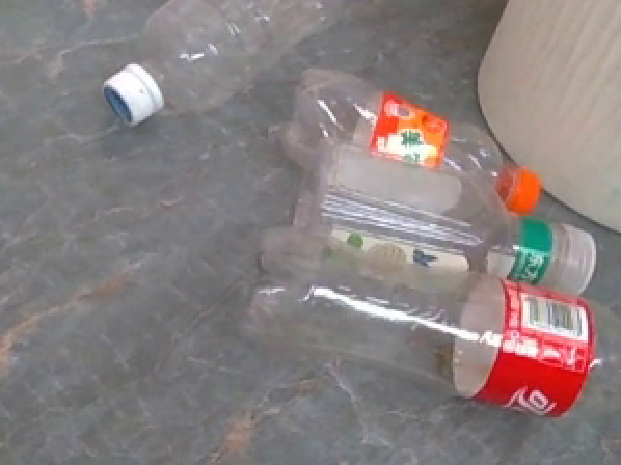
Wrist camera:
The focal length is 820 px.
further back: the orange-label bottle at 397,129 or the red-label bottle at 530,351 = the orange-label bottle
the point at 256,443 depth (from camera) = 37.2 cm
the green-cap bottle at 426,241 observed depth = 41.6 cm
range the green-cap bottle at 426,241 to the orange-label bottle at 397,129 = 7.5 cm
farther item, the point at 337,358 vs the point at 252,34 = the point at 252,34
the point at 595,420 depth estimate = 43.1 cm
